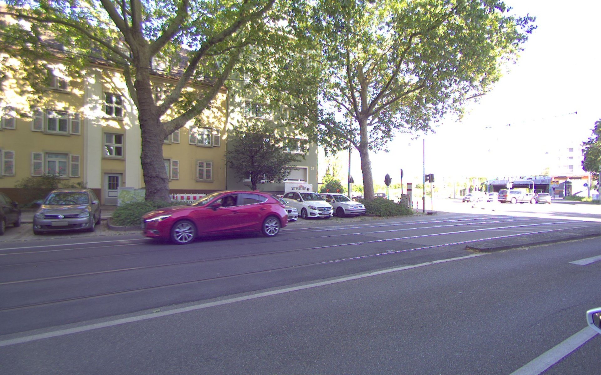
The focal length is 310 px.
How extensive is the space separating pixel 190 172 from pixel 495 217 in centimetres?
2248

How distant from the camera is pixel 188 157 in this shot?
26.3 m

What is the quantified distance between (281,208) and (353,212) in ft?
32.5

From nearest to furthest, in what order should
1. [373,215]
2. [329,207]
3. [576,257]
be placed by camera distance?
1. [576,257]
2. [329,207]
3. [373,215]

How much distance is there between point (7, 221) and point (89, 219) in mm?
3461

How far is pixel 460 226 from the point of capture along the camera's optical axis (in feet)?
41.4

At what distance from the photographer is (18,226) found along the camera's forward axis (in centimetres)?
1232

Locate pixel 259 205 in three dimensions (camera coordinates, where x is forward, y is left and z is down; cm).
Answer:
(964, 137, 48)

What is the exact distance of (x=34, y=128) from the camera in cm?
2079

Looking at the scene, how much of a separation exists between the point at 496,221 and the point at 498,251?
28.2 ft

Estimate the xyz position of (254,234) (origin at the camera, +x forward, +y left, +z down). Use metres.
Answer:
(9.81, 1.55, 1.37)

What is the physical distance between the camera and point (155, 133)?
1413 cm

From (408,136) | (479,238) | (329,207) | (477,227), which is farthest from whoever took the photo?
(408,136)

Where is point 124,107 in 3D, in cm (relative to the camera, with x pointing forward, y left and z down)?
(2358, 1362, -604)

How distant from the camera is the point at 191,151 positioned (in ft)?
86.7

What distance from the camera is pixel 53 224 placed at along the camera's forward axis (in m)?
10.6

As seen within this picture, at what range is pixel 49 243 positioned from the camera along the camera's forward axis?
8.14 meters

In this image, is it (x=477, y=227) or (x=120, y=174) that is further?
(x=120, y=174)

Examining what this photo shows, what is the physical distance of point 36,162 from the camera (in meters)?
20.8

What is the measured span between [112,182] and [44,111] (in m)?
6.13

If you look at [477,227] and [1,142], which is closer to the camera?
[477,227]

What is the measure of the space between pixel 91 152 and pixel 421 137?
24780mm

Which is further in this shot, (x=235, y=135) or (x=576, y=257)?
(x=235, y=135)
